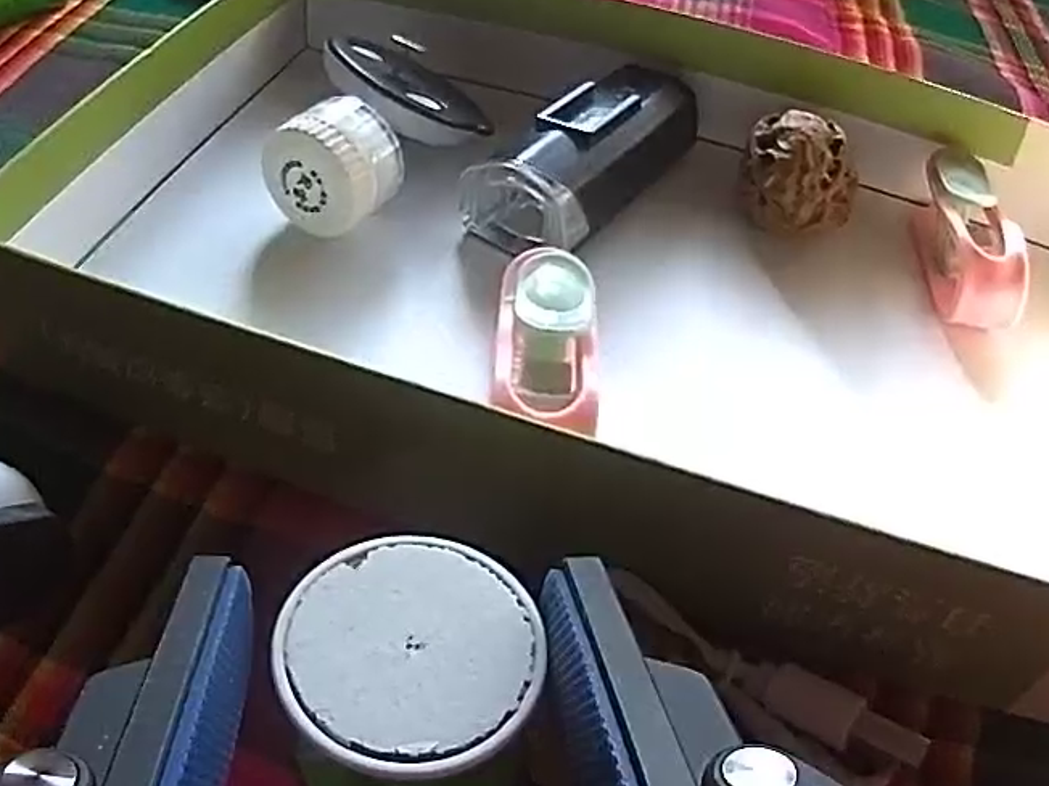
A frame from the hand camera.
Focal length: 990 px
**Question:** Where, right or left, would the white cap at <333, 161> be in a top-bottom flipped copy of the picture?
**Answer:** left

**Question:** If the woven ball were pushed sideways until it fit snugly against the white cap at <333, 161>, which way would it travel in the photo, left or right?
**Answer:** left

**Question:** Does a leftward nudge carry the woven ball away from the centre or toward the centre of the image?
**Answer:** toward the centre

